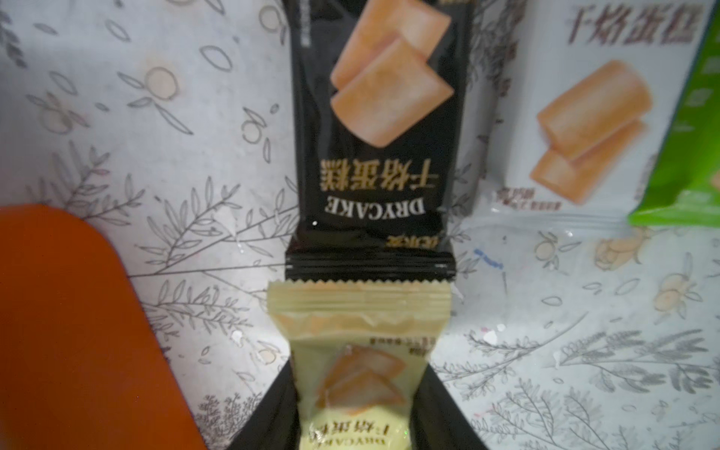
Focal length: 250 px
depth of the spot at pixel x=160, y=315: 0.096 meters
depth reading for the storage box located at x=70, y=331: 0.073 meters
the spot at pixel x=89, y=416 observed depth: 0.072 meters
